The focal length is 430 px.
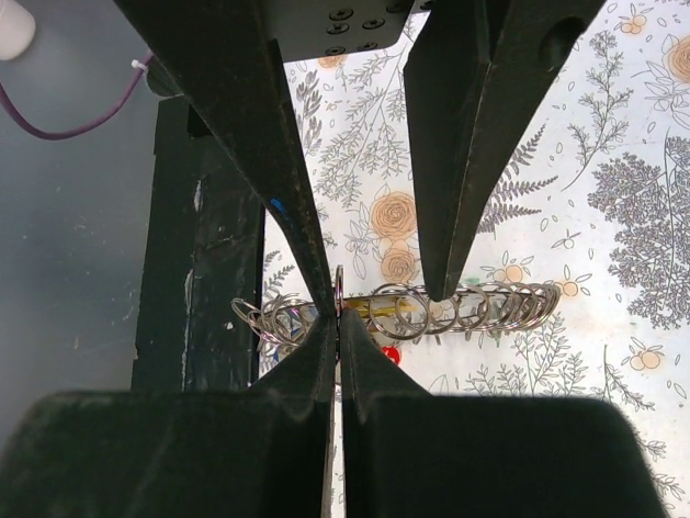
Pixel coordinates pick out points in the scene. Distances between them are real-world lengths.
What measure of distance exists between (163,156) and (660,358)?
0.446 m

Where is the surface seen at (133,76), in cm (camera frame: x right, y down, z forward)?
(-23.9, -20.6, 48.3)

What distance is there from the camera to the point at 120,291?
0.407 meters

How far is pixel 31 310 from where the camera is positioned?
0.440 metres

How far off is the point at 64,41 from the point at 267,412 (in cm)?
68.2

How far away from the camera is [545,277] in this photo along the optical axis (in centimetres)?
29.3

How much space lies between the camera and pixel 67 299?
16.83 inches

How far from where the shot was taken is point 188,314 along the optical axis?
37.5 centimetres

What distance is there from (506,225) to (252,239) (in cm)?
20.7

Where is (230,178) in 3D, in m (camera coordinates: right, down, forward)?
(-0.106, -0.075, 0.401)

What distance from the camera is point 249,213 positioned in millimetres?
384

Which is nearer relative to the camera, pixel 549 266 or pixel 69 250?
pixel 549 266

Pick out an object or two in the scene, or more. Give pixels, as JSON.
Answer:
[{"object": "keyring", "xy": [396, 310]}]

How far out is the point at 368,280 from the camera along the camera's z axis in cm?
33.2

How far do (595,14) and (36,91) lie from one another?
0.651 metres

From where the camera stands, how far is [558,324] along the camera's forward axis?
283 mm

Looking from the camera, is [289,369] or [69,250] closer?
[289,369]
